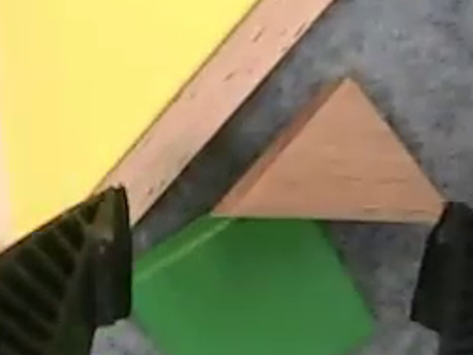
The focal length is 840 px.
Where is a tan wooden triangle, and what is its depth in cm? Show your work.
Position in the image: (337, 165)
Opposite edges: (327, 217), (332, 84)
Size in the image = √((332 - 327)² + (217 - 84)²) = 133 px
Actual size ≈ 2.2 cm
Depth = focal length × actual size / size in the image = 840 × 2.2 / 133 = 13.9 cm
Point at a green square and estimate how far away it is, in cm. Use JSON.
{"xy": [249, 305], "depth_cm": 14.7}
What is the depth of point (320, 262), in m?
0.148
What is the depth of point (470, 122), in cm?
15.6
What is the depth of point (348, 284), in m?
0.149
